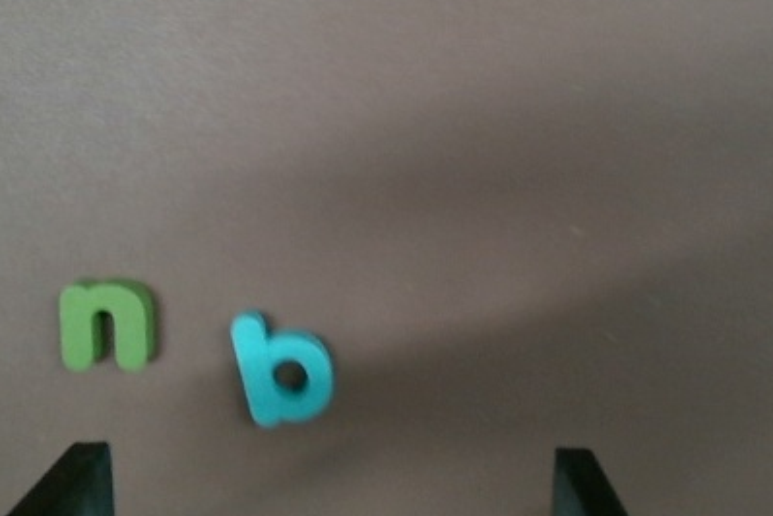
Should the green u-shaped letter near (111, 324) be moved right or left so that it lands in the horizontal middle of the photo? right
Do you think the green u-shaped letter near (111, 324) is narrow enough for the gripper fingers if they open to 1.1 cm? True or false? false
